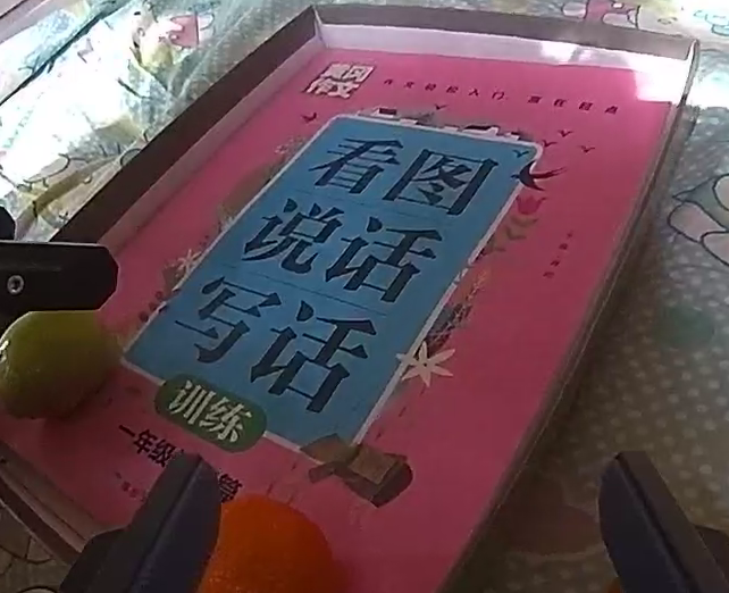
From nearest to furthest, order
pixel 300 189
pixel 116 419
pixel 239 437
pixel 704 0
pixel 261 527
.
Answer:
pixel 261 527, pixel 239 437, pixel 116 419, pixel 300 189, pixel 704 0

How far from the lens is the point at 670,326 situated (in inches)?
8.63

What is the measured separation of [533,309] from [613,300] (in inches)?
1.29

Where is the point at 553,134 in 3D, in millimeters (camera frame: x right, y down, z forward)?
(82, -71, 293)

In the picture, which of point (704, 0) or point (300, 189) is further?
point (704, 0)

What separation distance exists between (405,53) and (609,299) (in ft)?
0.72

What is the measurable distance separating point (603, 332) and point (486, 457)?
0.176 feet

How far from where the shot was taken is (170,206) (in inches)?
13.05

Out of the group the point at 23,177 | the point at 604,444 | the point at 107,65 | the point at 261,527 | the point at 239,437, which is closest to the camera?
the point at 261,527

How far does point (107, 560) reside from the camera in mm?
88

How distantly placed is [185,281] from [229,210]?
0.142 ft

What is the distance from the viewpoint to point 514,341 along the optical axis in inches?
8.90

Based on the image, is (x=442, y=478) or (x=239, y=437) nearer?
(x=442, y=478)

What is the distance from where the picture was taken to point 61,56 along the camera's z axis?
54.6 centimetres

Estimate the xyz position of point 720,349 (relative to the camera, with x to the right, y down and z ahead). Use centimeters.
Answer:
(11.6, 1.8, 20.7)

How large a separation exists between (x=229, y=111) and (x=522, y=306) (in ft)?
0.66

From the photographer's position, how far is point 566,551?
18.2cm

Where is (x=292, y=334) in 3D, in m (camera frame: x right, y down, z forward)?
(-0.026, 0.014, 0.252)

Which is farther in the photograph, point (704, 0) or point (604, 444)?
point (704, 0)

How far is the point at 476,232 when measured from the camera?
0.870 ft

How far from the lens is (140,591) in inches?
3.28

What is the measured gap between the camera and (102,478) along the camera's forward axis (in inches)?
9.16
